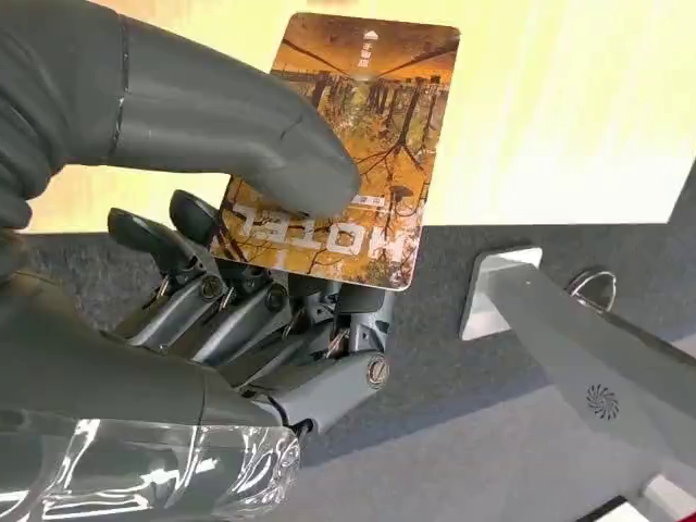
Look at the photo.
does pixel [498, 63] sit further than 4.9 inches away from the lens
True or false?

True.

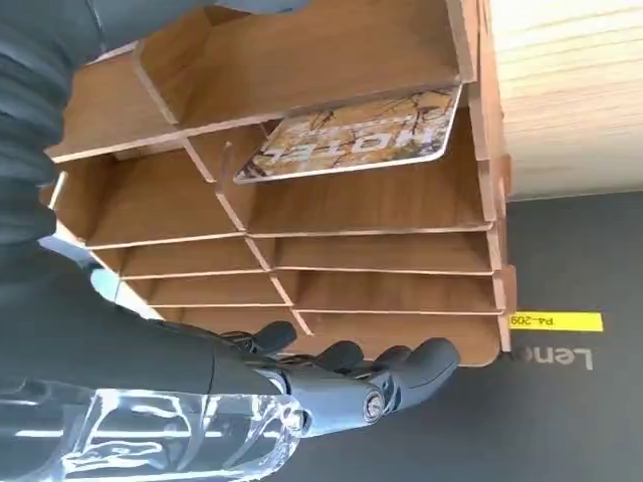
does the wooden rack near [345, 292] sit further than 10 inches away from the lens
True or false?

False.

